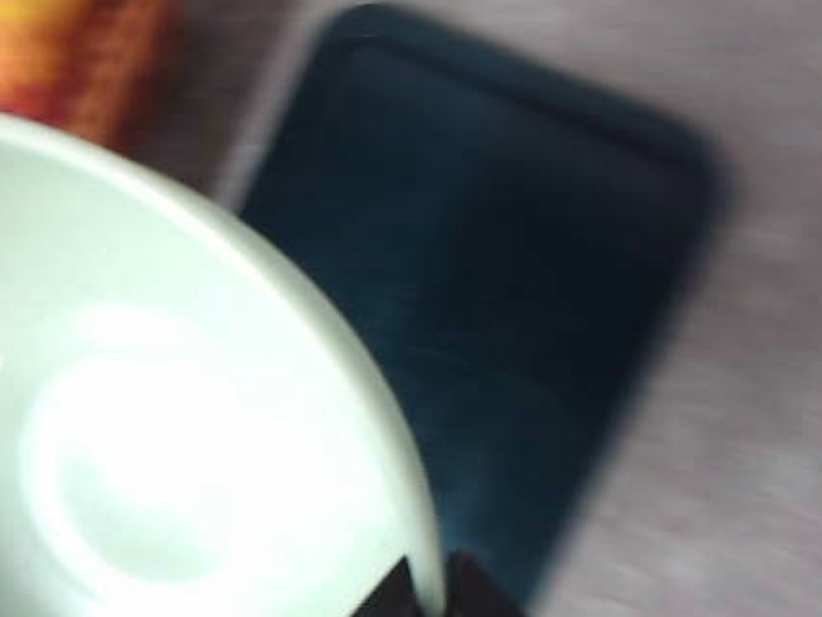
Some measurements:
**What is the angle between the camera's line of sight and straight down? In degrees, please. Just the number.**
16

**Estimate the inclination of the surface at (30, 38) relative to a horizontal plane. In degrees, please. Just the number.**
51

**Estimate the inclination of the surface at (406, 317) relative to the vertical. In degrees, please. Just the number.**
89

